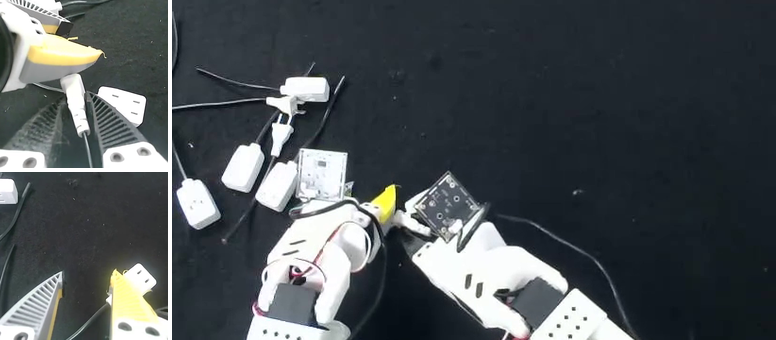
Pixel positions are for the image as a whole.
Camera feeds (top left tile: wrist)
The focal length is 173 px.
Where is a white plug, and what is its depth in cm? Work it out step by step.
Pixel: (72, 85)
Opposite edges: (69, 75), (88, 133)
Size in pixels = √((88 - 69)² + (133 - 75)²) = 61 px
Actual size ≈ 4.2 cm
Depth = focal length · actual size / size in pixels = 173 · 4.2 / 61 = 11.9 cm
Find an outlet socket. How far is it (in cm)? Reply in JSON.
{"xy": [124, 104], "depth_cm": 17.4}
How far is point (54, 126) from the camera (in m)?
0.094
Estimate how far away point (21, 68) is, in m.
0.099
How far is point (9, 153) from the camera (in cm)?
7.4
